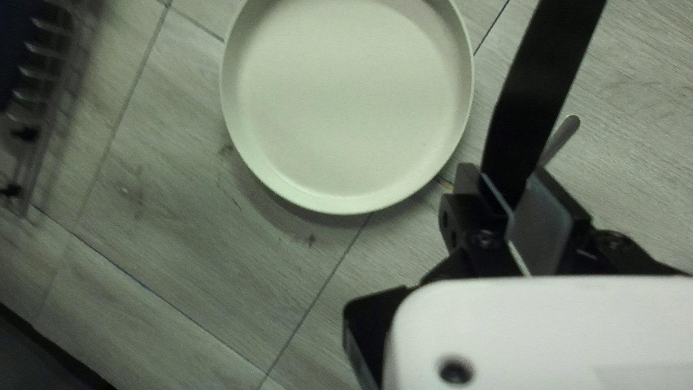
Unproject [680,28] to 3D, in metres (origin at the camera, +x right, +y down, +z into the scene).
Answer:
(0.289, -0.142, 0.332)

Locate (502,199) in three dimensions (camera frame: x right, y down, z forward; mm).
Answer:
(52, 2, 127)

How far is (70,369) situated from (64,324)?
0.213 feet

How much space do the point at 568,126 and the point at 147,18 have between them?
0.458 m

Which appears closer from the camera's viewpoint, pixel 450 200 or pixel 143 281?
pixel 450 200

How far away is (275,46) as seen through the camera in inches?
15.99

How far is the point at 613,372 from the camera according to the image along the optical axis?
0.063 meters

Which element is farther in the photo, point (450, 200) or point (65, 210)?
point (65, 210)

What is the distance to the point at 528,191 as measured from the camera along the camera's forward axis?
0.144 meters

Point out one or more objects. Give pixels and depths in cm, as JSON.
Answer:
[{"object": "pale plate", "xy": [347, 93], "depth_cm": 40.1}, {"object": "black utensil", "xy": [538, 93], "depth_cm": 12.9}]

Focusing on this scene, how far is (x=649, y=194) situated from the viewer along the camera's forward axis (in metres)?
0.359

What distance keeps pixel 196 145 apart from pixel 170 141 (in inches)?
1.35

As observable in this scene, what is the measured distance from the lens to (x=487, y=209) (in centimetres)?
12.4

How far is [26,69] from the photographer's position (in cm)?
41.3

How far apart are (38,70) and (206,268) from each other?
0.286 m

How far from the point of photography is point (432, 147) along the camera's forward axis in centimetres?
39.0

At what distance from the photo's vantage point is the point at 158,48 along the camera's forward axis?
17.36 inches

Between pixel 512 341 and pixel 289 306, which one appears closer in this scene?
pixel 512 341
